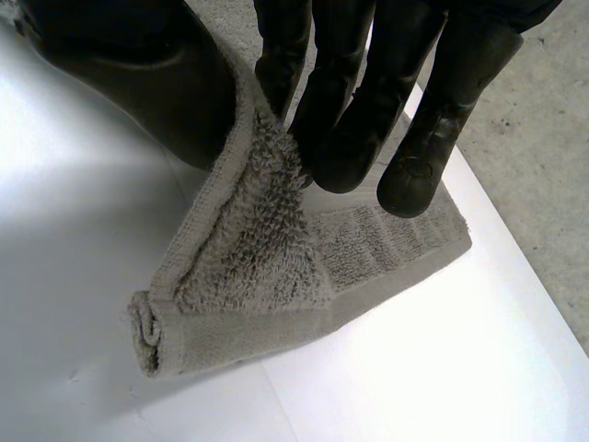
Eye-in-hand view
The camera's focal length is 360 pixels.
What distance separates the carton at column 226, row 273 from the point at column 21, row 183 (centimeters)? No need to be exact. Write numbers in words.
No carton visible.

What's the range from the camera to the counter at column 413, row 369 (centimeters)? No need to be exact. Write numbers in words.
Twenty-three centimetres.

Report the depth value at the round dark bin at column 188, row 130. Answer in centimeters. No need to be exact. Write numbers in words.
Not in frame.

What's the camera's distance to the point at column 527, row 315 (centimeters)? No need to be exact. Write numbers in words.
Forty-four centimetres.

